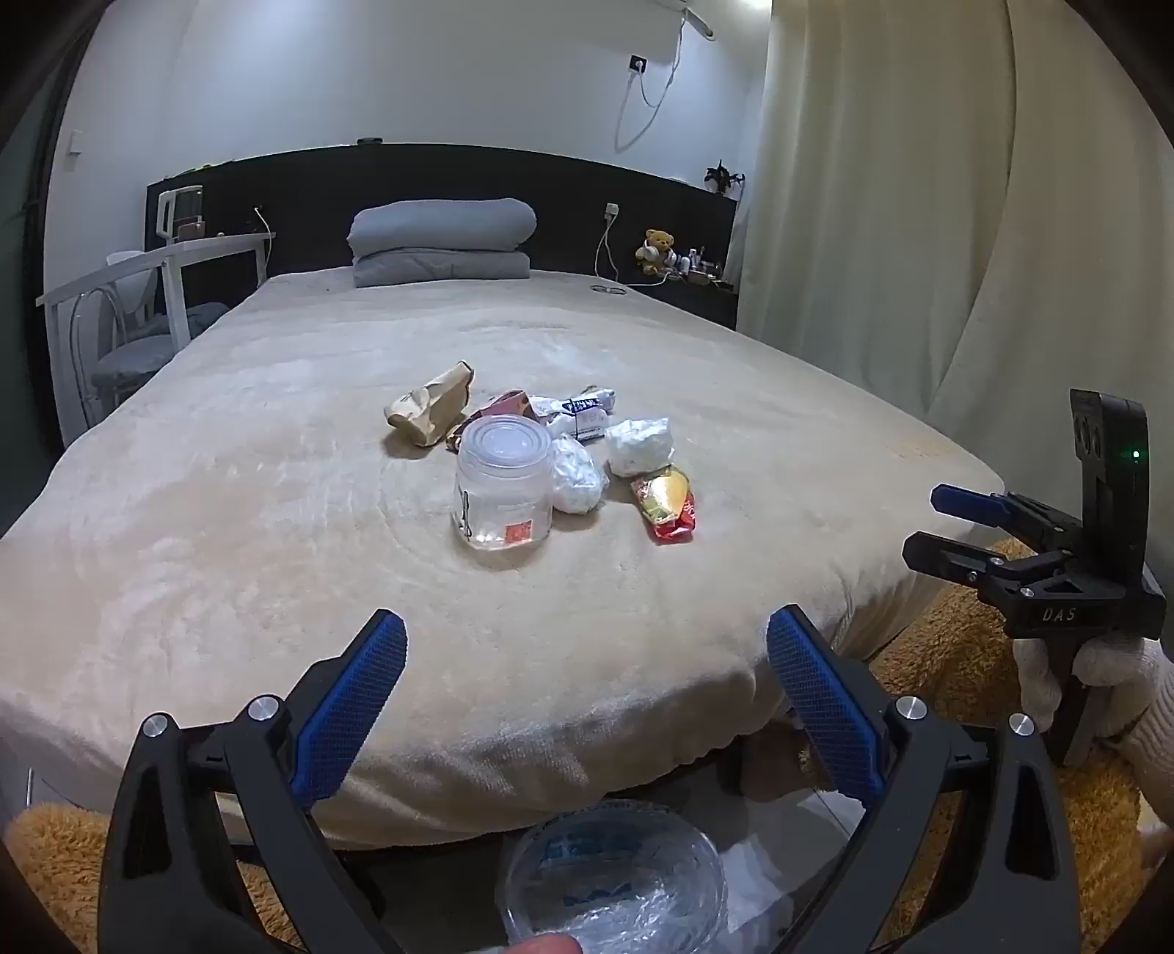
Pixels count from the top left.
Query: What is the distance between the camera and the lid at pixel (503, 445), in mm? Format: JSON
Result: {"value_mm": 281}
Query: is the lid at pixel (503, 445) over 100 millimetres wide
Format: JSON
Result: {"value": false}
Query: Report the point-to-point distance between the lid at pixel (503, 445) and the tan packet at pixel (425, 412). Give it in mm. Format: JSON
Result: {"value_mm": 130}
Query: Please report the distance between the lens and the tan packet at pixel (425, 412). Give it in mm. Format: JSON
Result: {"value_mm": 369}
